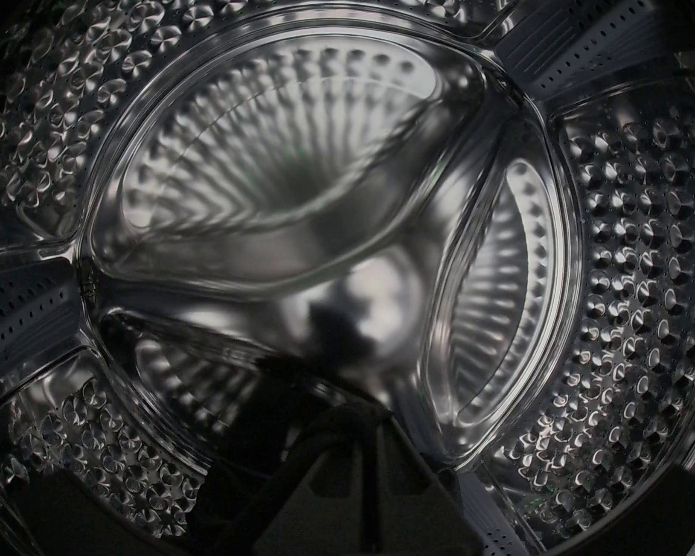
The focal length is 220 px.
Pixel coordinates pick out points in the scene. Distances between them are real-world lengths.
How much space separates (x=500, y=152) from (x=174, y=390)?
0.365 m

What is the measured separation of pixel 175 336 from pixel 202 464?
0.165m

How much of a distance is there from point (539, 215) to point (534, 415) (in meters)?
0.228

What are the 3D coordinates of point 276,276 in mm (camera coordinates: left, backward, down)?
(40, -124, -1)

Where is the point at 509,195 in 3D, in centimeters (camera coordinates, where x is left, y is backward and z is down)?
(-14.3, -16.4, -7.7)

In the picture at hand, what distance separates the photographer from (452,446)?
196 millimetres

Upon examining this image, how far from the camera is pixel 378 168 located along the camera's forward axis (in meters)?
0.133

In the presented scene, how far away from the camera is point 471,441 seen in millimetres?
203

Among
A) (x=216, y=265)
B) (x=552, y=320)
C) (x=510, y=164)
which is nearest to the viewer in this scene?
(x=216, y=265)

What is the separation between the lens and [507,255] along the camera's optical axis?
0.171 m

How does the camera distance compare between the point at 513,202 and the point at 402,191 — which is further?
the point at 513,202

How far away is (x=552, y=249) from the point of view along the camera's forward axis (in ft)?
0.620

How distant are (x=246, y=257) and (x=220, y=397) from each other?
143 millimetres

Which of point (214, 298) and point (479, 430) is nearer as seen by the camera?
point (214, 298)

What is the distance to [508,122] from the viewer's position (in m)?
0.140

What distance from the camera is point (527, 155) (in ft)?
0.504

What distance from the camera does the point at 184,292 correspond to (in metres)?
0.131
